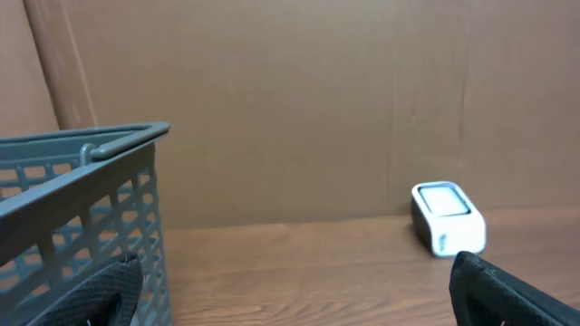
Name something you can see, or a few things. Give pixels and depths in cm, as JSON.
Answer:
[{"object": "cardboard wall", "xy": [271, 108], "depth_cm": 62.2}]

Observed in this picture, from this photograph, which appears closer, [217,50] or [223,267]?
[223,267]

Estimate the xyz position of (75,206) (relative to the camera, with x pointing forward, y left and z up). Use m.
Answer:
(0.180, 0.133, -0.026)

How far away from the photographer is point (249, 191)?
674mm

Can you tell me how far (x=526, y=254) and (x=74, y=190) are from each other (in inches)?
24.68

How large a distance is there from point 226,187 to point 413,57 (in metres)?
0.482

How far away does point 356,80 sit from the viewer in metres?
0.593

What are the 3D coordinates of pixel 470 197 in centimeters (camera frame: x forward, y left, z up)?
(63.8, -39.1, -7.4)

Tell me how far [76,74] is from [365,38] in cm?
61.7

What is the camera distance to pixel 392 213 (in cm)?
66.1

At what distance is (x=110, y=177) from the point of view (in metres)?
0.216

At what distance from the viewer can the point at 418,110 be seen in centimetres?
60.1

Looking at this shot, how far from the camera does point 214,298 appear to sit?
45.4cm

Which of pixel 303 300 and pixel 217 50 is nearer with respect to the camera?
pixel 303 300

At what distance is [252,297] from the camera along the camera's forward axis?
1.474 ft

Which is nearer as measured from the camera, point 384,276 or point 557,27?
point 384,276

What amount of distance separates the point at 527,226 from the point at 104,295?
0.716m

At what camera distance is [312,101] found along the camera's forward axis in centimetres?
61.1
